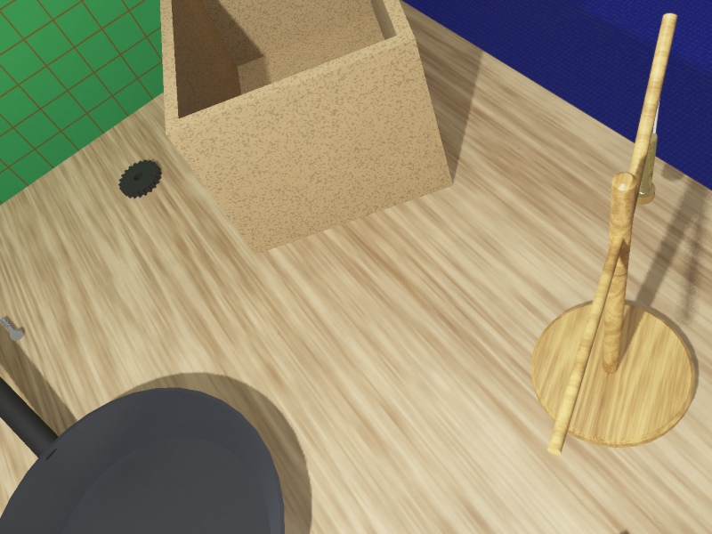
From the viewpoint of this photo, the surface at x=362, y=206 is sixty-one centimetres away.
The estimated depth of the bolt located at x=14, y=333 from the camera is sixty-six centimetres.
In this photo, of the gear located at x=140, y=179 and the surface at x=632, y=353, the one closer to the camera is the surface at x=632, y=353.
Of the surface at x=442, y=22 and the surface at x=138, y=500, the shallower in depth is the surface at x=138, y=500.
